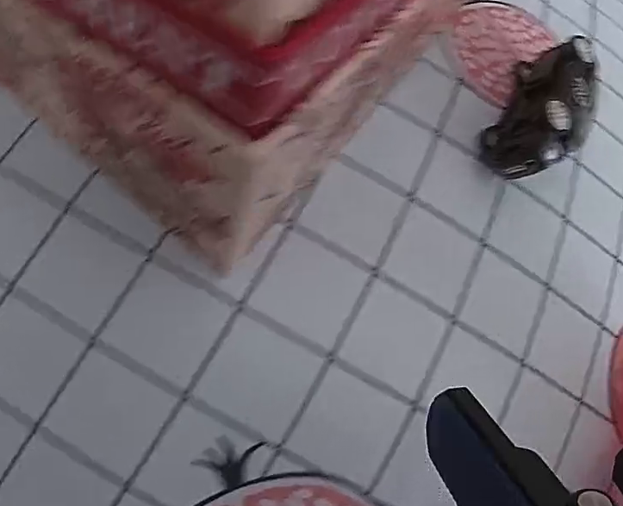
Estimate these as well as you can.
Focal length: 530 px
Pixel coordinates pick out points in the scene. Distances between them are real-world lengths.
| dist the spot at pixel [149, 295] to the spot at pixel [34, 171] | 54 mm. |
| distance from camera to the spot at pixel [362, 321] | 153 mm. |
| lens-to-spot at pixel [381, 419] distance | 145 mm. |
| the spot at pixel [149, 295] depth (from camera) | 141 mm. |
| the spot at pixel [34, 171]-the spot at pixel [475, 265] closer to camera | The spot at pixel [34, 171]. |
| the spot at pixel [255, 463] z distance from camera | 133 mm. |
